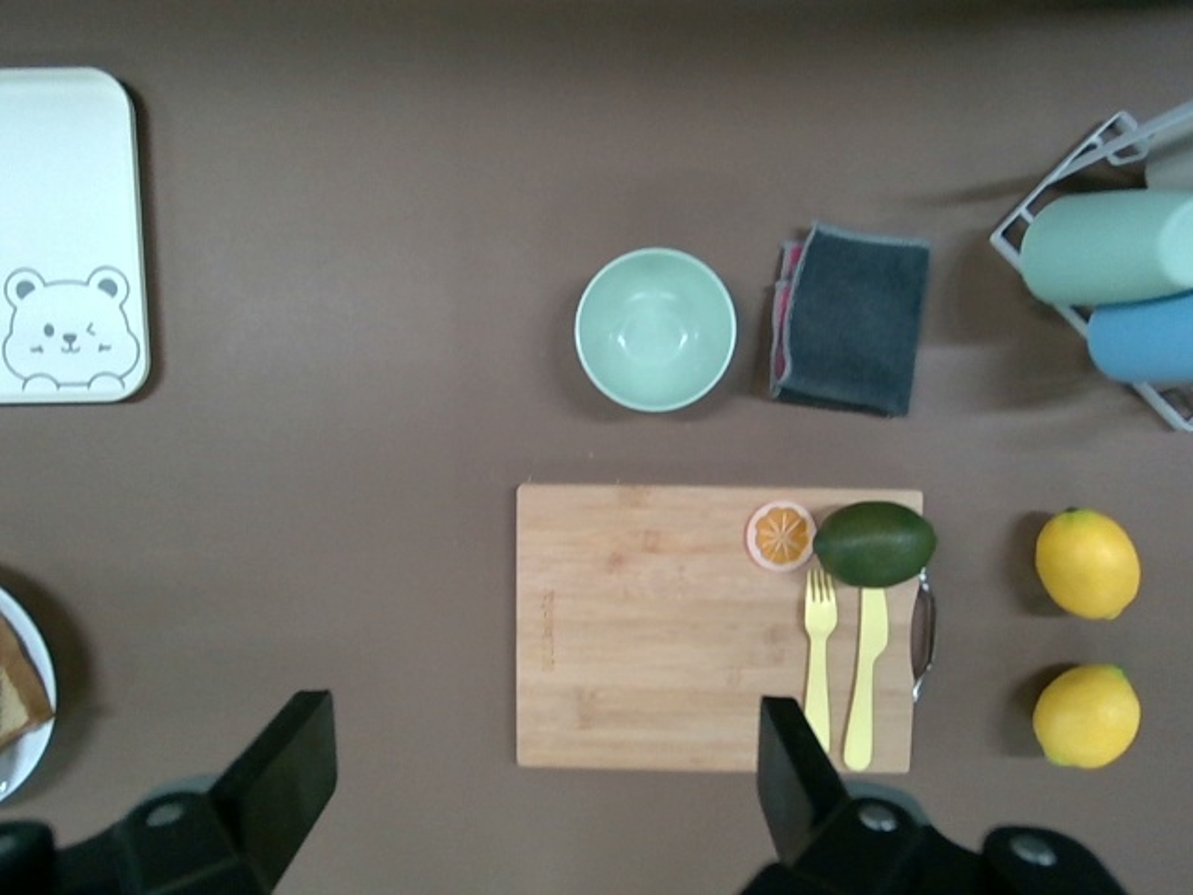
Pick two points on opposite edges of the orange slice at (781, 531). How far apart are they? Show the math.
Real size ≈ 5.6 cm
Edge pixels: (781, 502), (781, 571)
Size in pixels = 571 − 502 = 69 px
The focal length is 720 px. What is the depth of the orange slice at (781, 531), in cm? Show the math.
Depth = focal length × real size ÷ size in pixels = 720 × 5.6 ÷ 69 = 58.4 cm
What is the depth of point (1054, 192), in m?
0.570
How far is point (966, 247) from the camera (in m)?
0.579
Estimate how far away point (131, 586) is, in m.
0.615
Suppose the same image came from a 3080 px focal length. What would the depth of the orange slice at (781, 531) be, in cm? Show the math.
Depth = focal length × real size ÷ size in pixels = 3080 × 5.6 ÷ 69 = 250.0 cm
